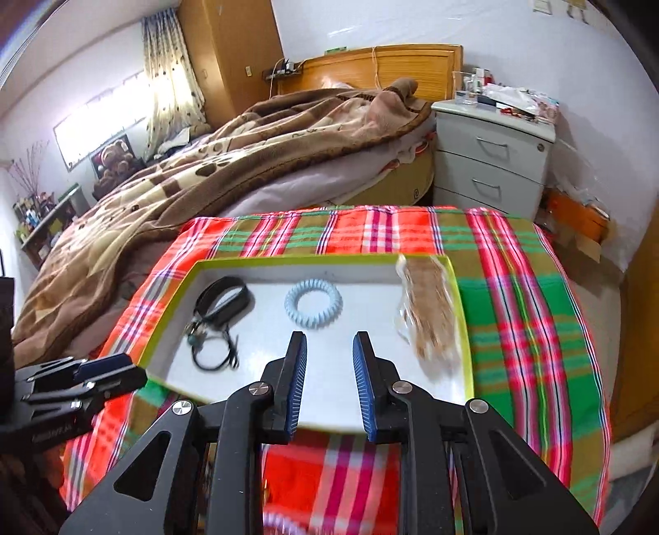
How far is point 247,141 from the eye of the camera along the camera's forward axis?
89.1 centimetres

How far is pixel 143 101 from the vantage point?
4.729 feet

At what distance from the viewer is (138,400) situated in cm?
18.5

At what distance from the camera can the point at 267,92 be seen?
1562 mm

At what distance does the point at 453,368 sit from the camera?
0.167 meters

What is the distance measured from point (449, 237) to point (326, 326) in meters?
0.179

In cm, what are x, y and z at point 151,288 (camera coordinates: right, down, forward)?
(-25.2, 1.7, 30.0)

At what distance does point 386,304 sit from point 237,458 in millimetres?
197

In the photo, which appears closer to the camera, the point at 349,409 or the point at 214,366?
the point at 349,409

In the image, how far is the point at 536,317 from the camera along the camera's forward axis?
179mm

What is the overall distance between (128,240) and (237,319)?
1.273ft

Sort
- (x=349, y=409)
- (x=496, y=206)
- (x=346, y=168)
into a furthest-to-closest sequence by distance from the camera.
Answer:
(x=496, y=206) > (x=346, y=168) > (x=349, y=409)

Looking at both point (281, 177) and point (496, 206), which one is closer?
point (281, 177)

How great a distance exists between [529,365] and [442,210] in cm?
22.6

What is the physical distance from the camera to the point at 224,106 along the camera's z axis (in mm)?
1561

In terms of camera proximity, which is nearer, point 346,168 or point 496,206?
point 346,168

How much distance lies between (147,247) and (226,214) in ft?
0.620

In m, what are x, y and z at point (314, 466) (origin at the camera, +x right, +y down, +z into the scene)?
(-0.009, 0.133, 0.140)

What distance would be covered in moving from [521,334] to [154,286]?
44.1 cm

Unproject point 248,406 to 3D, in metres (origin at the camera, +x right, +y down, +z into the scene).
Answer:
(-0.024, 0.039, 0.066)

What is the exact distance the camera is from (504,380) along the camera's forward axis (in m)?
0.153

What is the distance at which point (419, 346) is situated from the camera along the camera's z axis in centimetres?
15.6

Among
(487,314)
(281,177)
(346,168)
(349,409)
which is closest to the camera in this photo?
(349,409)
